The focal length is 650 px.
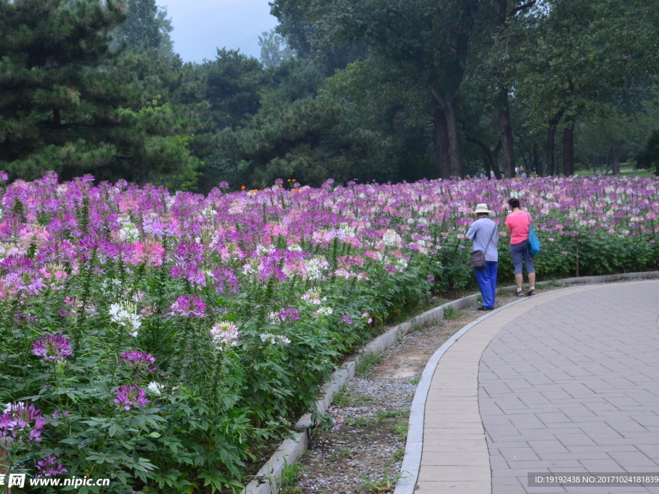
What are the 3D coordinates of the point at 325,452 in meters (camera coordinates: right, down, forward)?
(-0.03, 1.65, 5.21)

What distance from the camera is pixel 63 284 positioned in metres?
4.16

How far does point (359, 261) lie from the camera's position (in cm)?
811

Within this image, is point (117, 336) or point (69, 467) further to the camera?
point (117, 336)

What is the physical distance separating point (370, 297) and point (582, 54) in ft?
79.1

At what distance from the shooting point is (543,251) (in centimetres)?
1467

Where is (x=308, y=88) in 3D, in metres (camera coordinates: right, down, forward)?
(-1.87, -14.27, 58.31)

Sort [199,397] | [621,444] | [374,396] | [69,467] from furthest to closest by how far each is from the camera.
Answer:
[374,396]
[621,444]
[199,397]
[69,467]

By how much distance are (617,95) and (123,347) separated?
3201 centimetres

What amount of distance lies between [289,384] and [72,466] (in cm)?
223

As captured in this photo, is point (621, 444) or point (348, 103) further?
point (348, 103)

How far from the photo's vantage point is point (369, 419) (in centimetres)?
589

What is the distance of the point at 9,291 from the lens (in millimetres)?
3399

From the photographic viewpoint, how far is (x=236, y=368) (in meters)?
4.41

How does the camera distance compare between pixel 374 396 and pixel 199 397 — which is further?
pixel 374 396

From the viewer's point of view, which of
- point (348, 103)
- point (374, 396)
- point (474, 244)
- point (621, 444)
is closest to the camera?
point (621, 444)

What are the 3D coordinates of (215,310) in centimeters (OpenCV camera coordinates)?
(-85, 48, 481)

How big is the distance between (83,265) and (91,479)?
1798 millimetres

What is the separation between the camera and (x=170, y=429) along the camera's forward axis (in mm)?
3727

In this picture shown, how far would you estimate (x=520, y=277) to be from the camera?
12.9m

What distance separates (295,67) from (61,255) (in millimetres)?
59347

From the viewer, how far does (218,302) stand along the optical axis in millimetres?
5221

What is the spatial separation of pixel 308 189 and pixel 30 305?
9.25 metres
